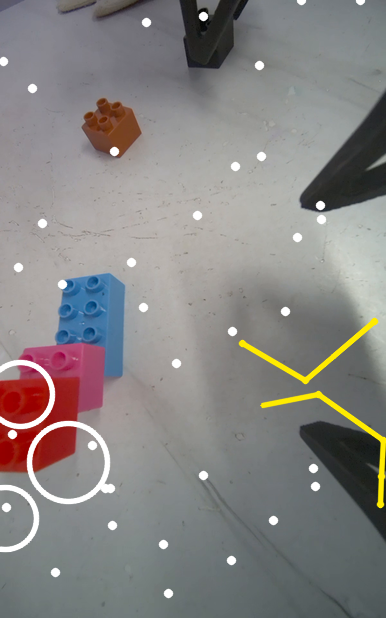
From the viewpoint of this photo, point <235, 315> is 13cm away.
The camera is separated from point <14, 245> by 19cm.
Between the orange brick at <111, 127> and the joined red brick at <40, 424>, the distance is 22cm.
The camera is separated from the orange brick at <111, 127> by 18cm.
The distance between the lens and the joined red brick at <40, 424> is 8cm.
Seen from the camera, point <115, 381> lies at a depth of 14cm.
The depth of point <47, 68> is 26cm.
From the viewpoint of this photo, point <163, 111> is 20cm away.
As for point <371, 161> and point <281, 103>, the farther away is point <281, 103>.
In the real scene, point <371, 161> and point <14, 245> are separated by 23cm, point to point.
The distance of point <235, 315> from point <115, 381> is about 8cm.
